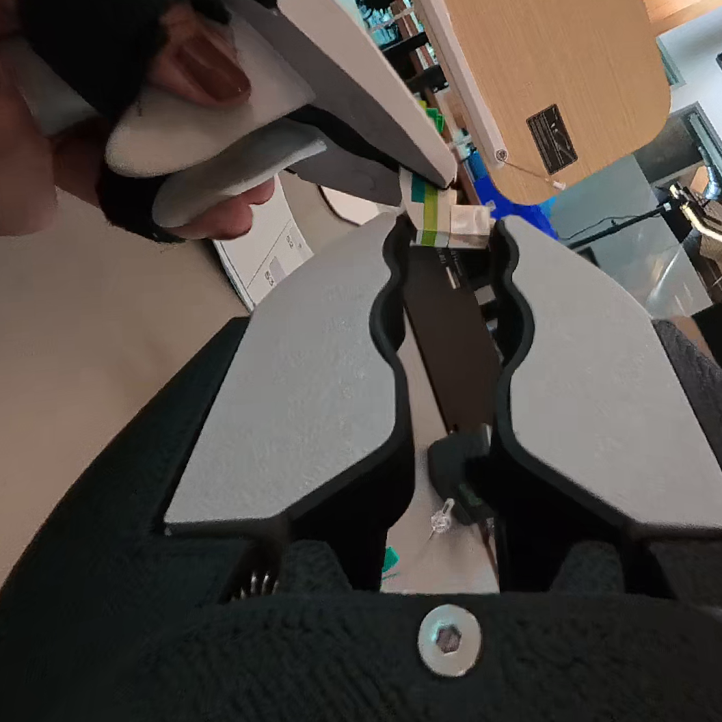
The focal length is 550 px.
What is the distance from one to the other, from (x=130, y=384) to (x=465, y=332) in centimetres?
53.5

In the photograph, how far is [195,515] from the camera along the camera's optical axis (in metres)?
0.073

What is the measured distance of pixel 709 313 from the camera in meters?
1.508

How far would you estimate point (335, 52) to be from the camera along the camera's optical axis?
0.115 metres

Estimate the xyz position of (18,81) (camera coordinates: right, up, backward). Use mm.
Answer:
(-75, 64, -128)

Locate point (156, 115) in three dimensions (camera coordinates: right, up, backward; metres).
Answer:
(-0.042, 0.052, -0.117)

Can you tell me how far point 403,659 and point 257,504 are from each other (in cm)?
2.6

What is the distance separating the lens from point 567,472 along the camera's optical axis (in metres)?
0.069

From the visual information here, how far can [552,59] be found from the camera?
20.18 inches

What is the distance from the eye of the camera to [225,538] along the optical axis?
0.071 meters

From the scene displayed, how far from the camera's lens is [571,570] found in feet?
0.198

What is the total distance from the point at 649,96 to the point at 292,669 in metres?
0.673

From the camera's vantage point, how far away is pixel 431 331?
696 mm

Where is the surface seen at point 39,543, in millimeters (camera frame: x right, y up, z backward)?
(-34, -19, -74)

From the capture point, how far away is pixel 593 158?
56.6cm
